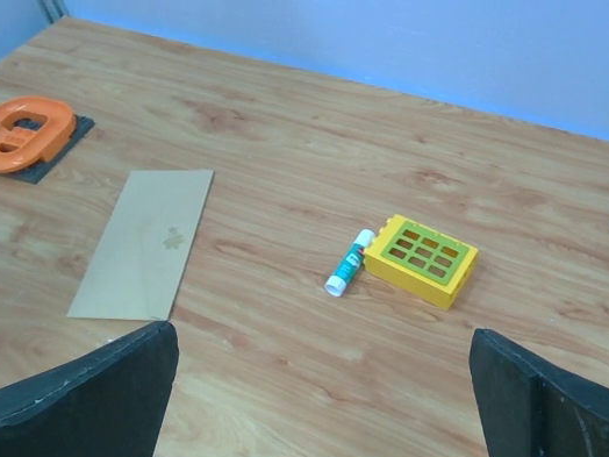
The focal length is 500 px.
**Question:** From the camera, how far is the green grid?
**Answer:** 506 millimetres

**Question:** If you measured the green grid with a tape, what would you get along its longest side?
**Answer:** 74 millimetres

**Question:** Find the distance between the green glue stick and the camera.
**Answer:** 506 millimetres

